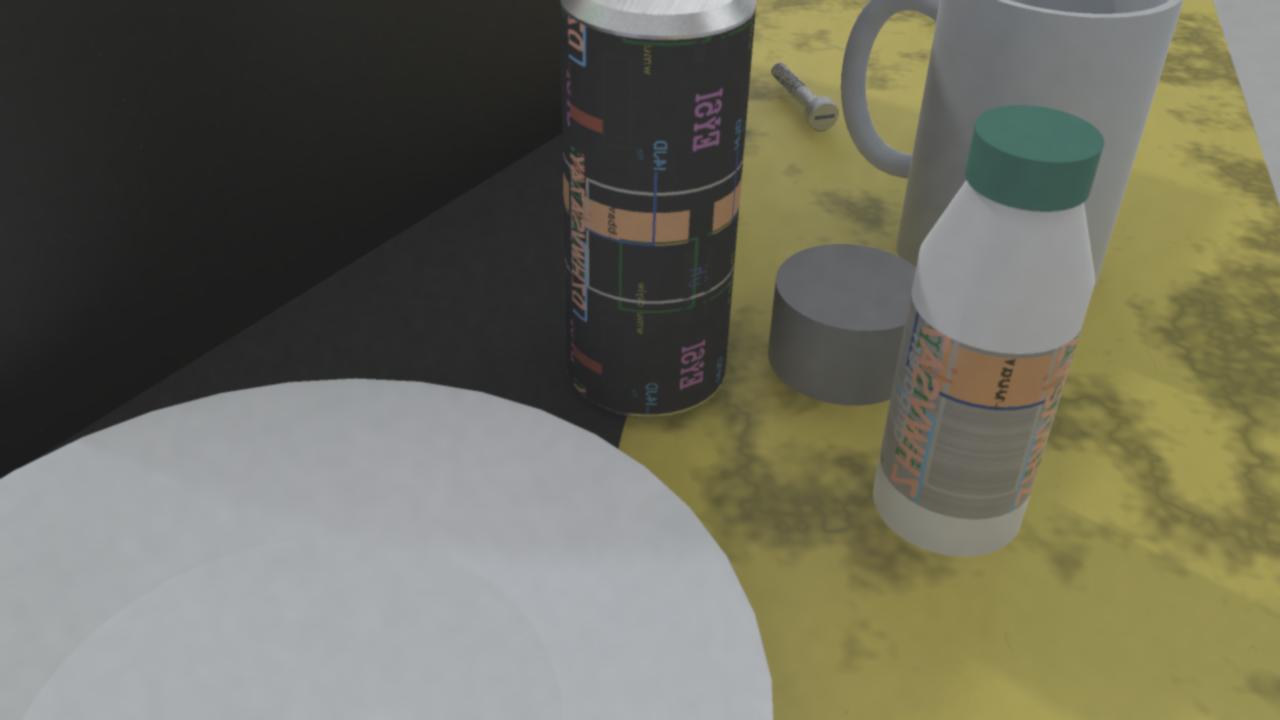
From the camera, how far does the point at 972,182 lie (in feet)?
0.941

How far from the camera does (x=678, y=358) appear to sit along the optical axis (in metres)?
0.365

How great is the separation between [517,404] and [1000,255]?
0.145 m

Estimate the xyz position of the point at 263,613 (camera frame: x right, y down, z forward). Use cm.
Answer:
(-9.8, 6.6, 31.0)

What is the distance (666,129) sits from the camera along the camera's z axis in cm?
31.6

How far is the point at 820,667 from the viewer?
0.307 meters

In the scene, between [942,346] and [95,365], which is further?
[95,365]

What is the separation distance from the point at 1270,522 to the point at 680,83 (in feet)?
0.718

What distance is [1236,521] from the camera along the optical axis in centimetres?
35.3

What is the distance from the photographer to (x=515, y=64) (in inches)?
19.41

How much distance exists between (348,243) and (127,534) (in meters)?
0.156

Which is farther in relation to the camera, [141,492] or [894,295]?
[894,295]

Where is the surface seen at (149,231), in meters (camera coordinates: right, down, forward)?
(-0.152, -0.040, 0.367)

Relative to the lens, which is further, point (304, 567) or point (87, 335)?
point (87, 335)

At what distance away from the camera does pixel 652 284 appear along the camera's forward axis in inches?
13.62

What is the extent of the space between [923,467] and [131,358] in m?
0.247

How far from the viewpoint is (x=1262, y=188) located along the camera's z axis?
1.697 ft
